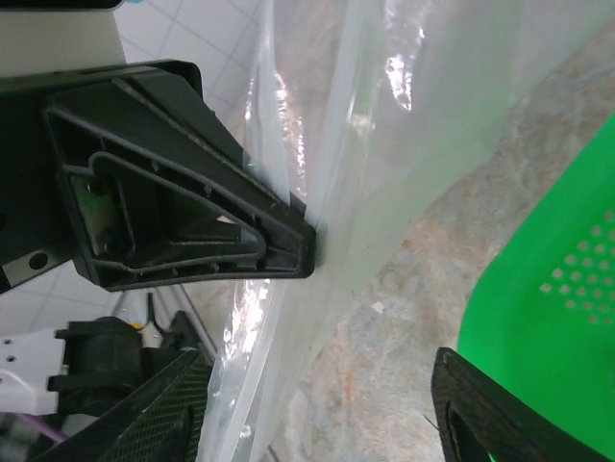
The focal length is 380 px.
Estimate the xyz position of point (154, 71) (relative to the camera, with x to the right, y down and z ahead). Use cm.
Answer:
(-5.2, -5.3, 12.3)

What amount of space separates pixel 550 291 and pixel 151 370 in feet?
1.197

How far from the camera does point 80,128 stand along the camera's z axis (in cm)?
10.1

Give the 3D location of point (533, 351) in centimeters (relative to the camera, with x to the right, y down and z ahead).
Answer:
(9.4, 5.1, 15.8)

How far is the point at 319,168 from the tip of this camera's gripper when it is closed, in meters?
0.051

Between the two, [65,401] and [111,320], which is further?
[111,320]

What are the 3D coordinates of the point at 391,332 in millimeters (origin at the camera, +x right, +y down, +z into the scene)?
(62, 77, 288)

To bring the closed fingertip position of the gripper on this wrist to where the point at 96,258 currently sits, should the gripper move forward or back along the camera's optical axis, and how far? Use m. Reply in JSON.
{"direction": "forward", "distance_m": 0.025}

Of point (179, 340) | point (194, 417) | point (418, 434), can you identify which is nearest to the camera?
point (194, 417)

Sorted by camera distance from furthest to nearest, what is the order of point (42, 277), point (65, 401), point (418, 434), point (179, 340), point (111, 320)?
point (42, 277)
point (179, 340)
point (111, 320)
point (65, 401)
point (418, 434)

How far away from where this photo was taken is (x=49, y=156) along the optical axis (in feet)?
0.344

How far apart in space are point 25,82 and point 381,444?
283 millimetres

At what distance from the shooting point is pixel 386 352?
0.285m

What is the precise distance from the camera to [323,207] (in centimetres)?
9.8

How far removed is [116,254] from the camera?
0.121 m

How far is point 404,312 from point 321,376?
3.73 inches

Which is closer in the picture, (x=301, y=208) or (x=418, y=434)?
(x=301, y=208)

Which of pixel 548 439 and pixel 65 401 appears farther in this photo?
pixel 65 401

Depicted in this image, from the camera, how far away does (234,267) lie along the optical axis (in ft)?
0.366

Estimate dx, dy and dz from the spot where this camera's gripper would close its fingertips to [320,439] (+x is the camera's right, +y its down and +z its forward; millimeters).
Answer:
(5, 133, 207)

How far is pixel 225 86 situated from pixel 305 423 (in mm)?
540

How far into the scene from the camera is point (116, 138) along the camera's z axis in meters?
0.095

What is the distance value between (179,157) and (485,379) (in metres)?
0.088

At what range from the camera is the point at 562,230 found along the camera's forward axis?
0.144 meters

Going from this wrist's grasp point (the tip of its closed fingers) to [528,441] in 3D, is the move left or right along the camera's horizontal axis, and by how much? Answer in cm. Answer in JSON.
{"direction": "right", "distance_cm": 3.0}

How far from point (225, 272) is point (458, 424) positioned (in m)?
0.072

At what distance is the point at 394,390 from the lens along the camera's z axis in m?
0.271
